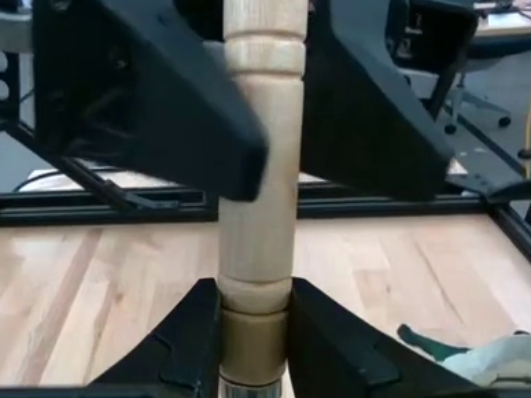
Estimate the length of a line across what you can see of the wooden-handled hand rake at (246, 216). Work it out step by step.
True size ≈ 1.6 cm
Opposite edges: (220, 216), (295, 218)
Apparent size = sqrt((295 - 220)^2 + (218 - 216)^2) = 75 px
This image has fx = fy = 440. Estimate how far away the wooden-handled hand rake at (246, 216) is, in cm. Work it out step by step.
Distance = focal length * true size / apparent size = 440 * 1.6 / 75 = 9.4 cm
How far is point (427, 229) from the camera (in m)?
0.586
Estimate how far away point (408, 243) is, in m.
0.566
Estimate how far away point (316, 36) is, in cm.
11.9
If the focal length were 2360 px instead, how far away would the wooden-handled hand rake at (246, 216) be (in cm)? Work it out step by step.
Distance = focal length * true size / apparent size = 2360 * 1.6 / 75 = 50.3 cm
